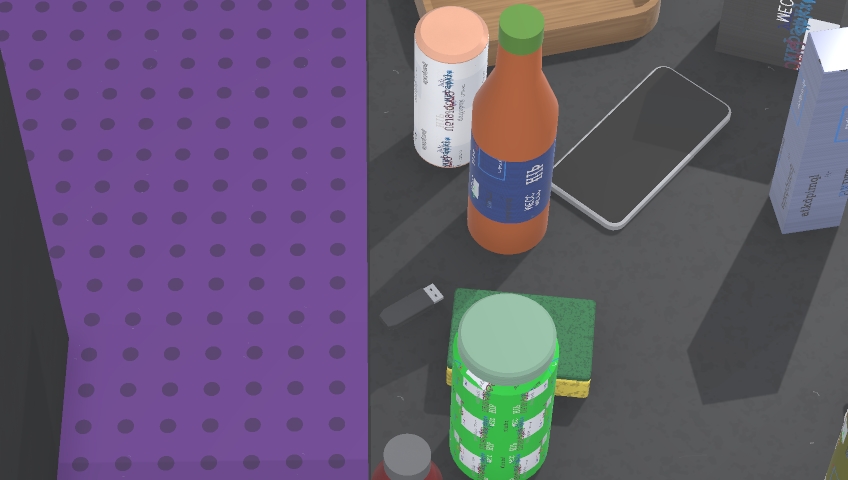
1. What is the depth value of the jar @ (503, 388)? (in meters)
1.39
2. If I'm looking through this camera, how far away is the bottle @ (513, 140)? (in meters)
1.49
3. Find the depth of the box @ (815, 139). (in meters)
1.53
4. What's the range from the camera to the phone @ (638, 147)? (in meters)
1.66
5. Give me the depth of point (358, 304). (in meters)
2.53
6. I'd like the distance from the camera to point (708, 129). (in meters)
1.67
